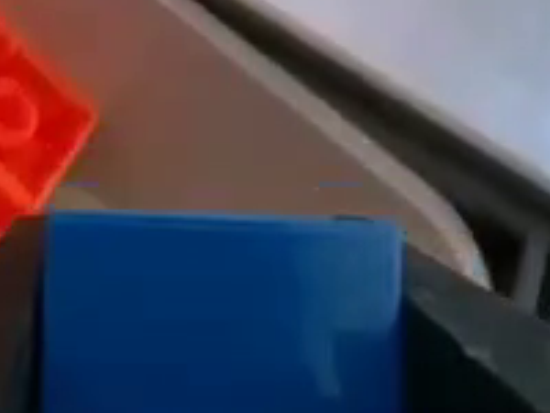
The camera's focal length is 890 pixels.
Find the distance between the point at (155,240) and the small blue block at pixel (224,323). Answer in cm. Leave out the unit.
0.9

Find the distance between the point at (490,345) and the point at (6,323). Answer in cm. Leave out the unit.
3.9

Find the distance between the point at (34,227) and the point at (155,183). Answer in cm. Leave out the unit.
9.7

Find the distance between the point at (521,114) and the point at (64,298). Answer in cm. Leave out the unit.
153.8

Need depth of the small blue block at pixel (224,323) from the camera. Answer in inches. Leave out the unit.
3.2

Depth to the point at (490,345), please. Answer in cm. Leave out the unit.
7.7

